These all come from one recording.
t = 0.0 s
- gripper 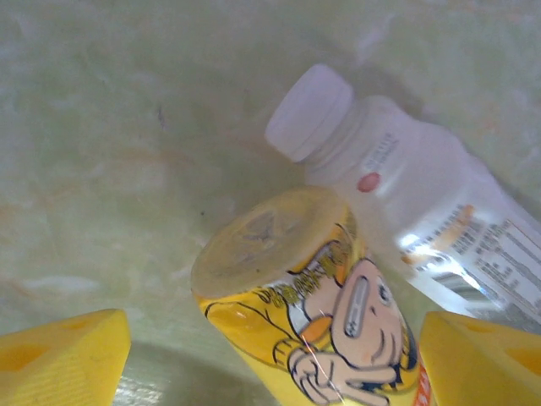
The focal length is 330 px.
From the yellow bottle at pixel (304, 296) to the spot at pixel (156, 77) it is 12cm.
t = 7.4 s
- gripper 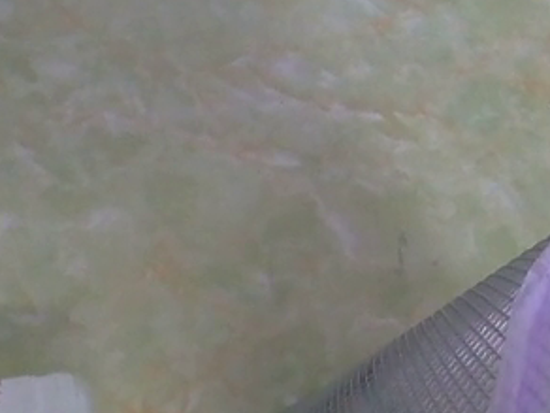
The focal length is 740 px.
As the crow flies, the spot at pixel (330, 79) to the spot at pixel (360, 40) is 4cm.
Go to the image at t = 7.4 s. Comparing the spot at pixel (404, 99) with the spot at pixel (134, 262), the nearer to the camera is the spot at pixel (134, 262).
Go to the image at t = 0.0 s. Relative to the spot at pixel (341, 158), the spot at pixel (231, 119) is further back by 4cm.
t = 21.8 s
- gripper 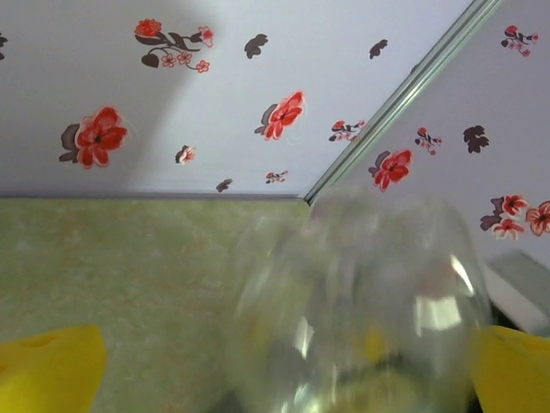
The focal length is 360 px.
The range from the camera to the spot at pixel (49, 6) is 39cm.
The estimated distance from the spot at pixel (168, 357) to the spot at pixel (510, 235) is 66cm.
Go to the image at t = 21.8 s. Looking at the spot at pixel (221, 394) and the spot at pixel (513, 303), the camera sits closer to the spot at pixel (513, 303).
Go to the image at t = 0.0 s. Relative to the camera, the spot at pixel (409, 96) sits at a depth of 20cm.
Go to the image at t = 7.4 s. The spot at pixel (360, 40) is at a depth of 46cm.
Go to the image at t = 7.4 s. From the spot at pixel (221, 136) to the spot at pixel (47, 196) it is 9cm.
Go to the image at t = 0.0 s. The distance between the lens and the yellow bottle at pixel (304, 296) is 10cm.
